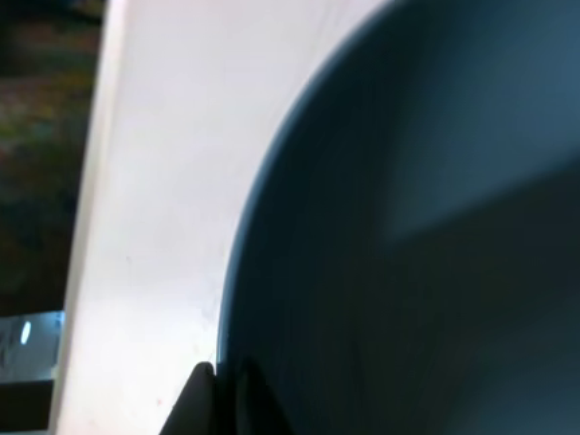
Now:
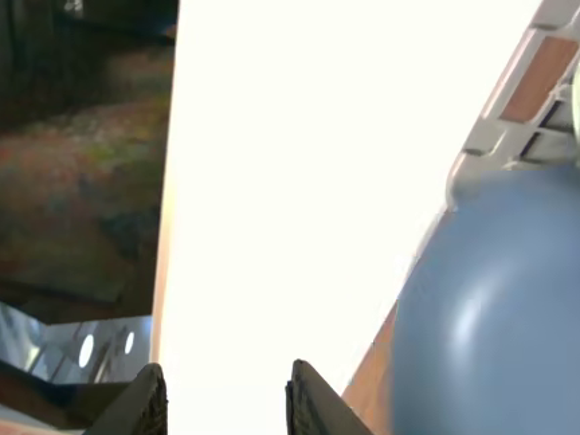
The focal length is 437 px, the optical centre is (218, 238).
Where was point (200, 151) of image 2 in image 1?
[125, 143]
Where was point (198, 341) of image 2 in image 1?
[113, 338]
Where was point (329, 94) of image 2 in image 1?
[259, 96]
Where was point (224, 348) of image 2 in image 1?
[141, 344]
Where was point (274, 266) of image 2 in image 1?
[195, 262]
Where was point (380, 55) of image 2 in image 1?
[309, 63]
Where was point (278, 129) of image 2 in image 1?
[207, 126]
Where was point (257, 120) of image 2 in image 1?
[186, 115]
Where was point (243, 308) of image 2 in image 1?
[162, 303]
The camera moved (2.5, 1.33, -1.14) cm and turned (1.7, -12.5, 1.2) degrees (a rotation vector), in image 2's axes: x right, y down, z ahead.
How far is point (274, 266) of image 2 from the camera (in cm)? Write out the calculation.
Match in image 1: (195, 262)
Lens distortion: small
With the camera's turn undone = (195, 262) rotated by (-1.7, 12.5, -1.2) degrees = (292, 275)
Disparity in x = 292 - 274 = 18 px
Pixels from centre = 292 - 218 = 74 px
Depth = (focal length * move right - pixels from centre * move ahead) / disparity = (437 * 2.5 - 74 * (-1.14)) / 18 = (1092.5 - (-84.36)) / 18 = 1176.86 / 18 = 65.4 cm
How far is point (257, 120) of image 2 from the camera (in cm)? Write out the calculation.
Match in image 1: (186, 115)
Lens distortion: small
With the camera's turn undone = (186, 115) rotated by (-1.7, 12.5, -1.2) degrees = (279, 128)
Disparity in x = 279 - 257 = 22 px
Pixels from centre = 279 - 218 = 61 px
Depth = (focal length * move right - pixels from centre * move ahead) / disparity = (437 * 2.5 - 61 * (-1.14)) / 22 = (1092.5 - (-69.54)) / 22 = 1162.04 / 22 = 52.8 cm
